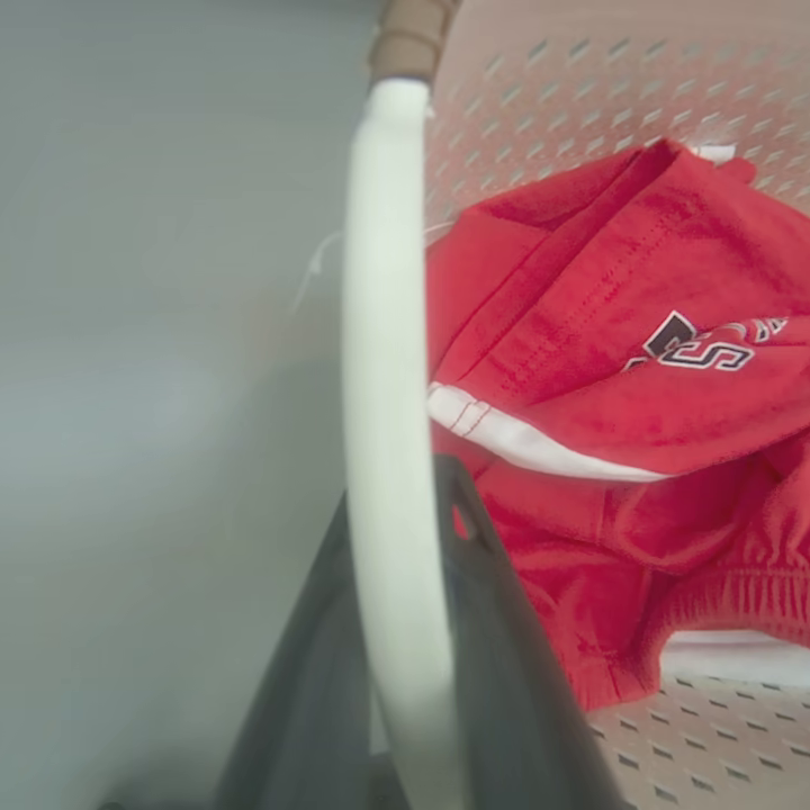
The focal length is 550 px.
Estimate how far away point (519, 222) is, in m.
0.219
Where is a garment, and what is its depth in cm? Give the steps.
Pixel: (656, 393)
Edge pixels: (735, 159), (735, 629)
Apparent span = 629 - 159 = 470 px
Real span ≈ 17.0 cm
Depth = focal length · real span / apparent span = 550 · 17.0 / 470 = 19.9 cm
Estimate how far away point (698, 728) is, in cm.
19.1
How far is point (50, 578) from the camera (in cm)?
21.1
